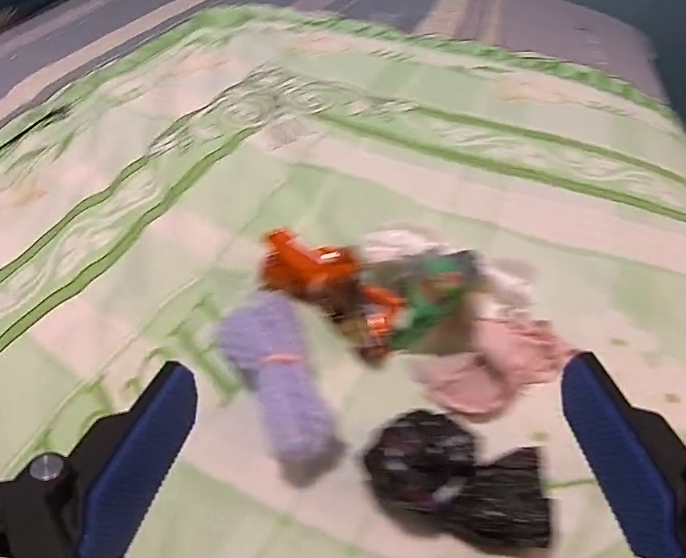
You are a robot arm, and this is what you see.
Comparing the surface at (545,551) with the surface at (650,408), the nearer to the camera is the surface at (545,551).
In the real scene, the surface at (228,535) and the surface at (545,551) are separated by 184 millimeters, point to point.
The z-distance from the camera to the surface at (92,285) is 389 millimeters.
Relative to the camera, the surface at (378,311) sits at a depth of 346 millimeters.
Relative to the camera, the surface at (277,178) sits at a depth of 505 millimeters.
The estimated depth of the surface at (187,58) from the camera is 711 millimeters.
The camera sees the surface at (228,535) at a depth of 255 millimeters.
